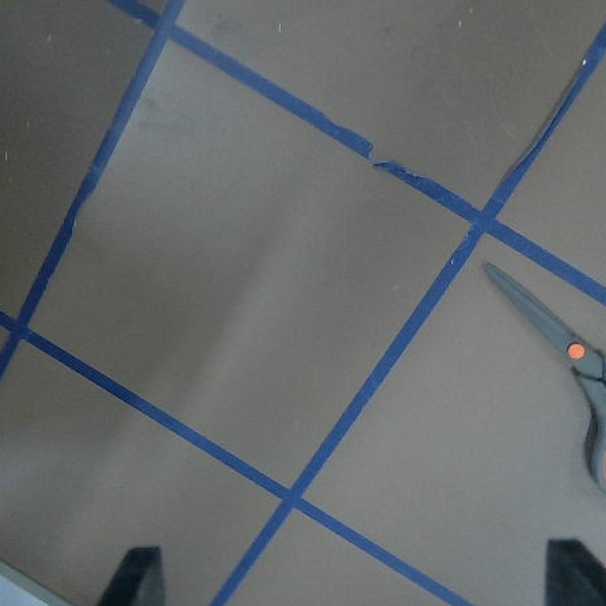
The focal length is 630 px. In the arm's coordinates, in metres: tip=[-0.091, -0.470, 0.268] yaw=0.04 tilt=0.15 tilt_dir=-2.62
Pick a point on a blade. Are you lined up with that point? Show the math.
Blade: pixel (555, 331)
Where the gripper would land: (377, 341)
Error right in the image ≈ 0.115 m
Error up in the image ≈ 0.007 m
Image right, in the arm's axes = (cos(yaw), sin(yaw)) = (cos(0.04), sin(0.04)) = (0.999, 0.040)
Image up, in the arm's axes = (-sin(yaw), cos(yaw)) = (-0.040, 0.999)
Move = error right · image right + error up · image up = 0.115 · (0.999, 0.040) + 0.007 · (-0.040, 0.999) = (0.115, 0.012) m
Target = tip + move = (-0.091, -0.470) + (0.115, 0.012) = (0.024, -0.458) m
Distance to move = √(0.115² + 0.012²) = 0.116 m
Lined up (within 0.02 m)? 0.116 ≥ 0.02, so no
